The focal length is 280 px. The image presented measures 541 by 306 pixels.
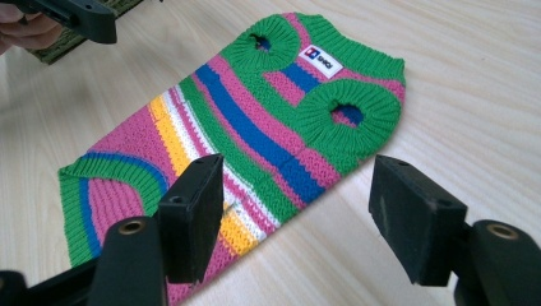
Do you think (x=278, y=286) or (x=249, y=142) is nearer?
(x=278, y=286)

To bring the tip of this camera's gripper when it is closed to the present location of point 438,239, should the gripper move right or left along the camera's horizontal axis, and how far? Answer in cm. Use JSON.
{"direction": "right", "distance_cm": 3.3}

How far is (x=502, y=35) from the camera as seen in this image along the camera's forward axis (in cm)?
19.4

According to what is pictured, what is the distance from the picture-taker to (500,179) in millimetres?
153

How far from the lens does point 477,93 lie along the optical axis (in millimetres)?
179

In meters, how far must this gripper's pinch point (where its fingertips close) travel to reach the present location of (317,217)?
0.070

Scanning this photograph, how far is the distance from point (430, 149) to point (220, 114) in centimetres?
15.1

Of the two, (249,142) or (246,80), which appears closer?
(249,142)

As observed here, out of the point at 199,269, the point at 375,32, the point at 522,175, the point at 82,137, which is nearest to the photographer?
the point at 199,269

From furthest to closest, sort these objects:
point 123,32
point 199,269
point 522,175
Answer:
point 123,32, point 522,175, point 199,269

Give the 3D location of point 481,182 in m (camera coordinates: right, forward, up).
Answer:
(0.119, 0.155, -0.017)

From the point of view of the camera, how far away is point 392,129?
0.567ft

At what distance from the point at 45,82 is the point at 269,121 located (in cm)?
30.6

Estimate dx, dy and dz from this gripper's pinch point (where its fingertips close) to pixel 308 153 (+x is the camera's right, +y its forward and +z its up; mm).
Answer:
(16, 70, 6)

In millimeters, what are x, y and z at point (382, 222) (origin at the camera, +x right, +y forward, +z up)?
(38, 95, -24)

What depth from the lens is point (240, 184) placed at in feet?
0.616

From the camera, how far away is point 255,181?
185 millimetres

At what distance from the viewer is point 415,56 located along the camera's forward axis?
0.674 ft

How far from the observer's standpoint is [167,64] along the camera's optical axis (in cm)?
28.2

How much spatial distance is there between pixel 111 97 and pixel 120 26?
121 millimetres

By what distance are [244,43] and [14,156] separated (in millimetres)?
261

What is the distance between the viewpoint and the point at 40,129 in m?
0.291

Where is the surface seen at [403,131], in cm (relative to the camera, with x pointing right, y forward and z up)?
(8.8, 18.1, 1.4)

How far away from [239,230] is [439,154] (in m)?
0.131

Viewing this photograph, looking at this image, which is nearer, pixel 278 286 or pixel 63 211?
pixel 278 286

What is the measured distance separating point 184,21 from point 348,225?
0.279 meters

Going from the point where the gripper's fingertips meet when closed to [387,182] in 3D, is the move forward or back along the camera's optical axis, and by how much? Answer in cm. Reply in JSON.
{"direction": "back", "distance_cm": 2.2}
